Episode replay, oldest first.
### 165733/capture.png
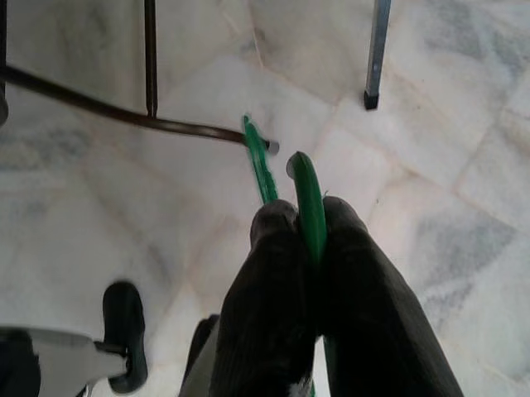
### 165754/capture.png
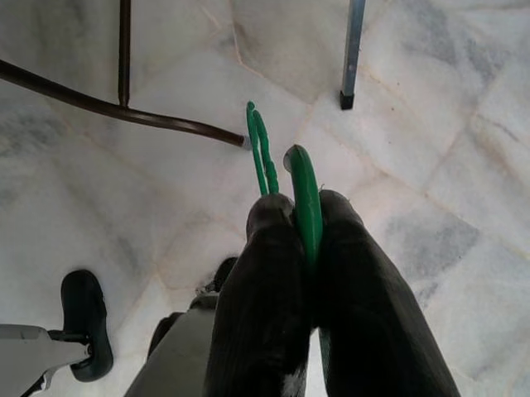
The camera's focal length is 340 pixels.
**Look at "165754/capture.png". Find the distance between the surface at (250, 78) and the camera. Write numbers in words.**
Sixty-eight centimetres

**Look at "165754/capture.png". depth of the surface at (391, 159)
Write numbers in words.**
Sixty-six centimetres

